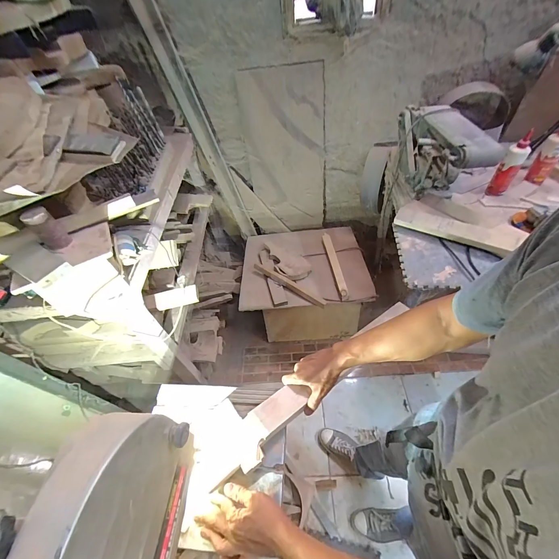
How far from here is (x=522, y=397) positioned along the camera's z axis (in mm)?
258

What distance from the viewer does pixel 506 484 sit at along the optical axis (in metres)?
0.222

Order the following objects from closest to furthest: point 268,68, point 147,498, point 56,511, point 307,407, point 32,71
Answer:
point 56,511, point 147,498, point 307,407, point 32,71, point 268,68

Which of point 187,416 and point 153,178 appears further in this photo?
point 153,178

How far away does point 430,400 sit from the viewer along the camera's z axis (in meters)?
1.267

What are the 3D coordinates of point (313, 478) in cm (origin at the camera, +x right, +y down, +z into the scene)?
(14.0, 80.9, 112.3)

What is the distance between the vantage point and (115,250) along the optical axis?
26.61 inches

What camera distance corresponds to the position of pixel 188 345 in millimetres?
1138

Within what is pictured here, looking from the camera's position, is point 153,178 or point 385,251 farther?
point 385,251

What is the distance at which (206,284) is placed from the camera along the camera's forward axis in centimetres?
140.6

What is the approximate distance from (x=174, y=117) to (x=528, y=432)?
1462mm

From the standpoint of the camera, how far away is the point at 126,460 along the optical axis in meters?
0.282

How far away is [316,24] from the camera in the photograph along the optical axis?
3.137 ft

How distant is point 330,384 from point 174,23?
1.310 metres

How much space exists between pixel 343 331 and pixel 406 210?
73.2 cm

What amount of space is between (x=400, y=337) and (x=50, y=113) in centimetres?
93.8

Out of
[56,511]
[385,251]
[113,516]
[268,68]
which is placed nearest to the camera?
[56,511]

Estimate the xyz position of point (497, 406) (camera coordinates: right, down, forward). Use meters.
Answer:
(0.247, 0.144, 0.314)

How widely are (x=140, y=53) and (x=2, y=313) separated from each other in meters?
1.038

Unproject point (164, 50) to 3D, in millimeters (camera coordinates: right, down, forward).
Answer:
(-428, -851, 1029)

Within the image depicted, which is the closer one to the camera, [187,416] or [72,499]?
[72,499]

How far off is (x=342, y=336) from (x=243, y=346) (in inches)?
21.22

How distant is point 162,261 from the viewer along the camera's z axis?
94.8 centimetres
